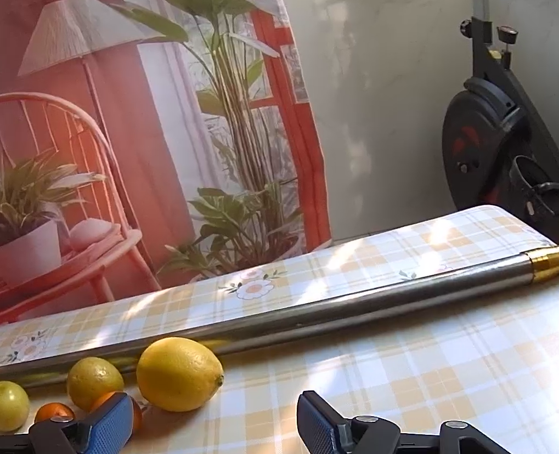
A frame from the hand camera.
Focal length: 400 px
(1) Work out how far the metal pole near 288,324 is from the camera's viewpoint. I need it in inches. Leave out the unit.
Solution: 12.4
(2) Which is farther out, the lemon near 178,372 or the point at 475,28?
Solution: point at 475,28
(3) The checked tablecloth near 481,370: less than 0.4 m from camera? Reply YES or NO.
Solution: YES
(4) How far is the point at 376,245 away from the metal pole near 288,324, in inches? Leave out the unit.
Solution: 7.1
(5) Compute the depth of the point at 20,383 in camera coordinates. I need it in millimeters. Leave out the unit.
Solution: 308
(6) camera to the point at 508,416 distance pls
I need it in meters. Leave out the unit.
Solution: 0.213
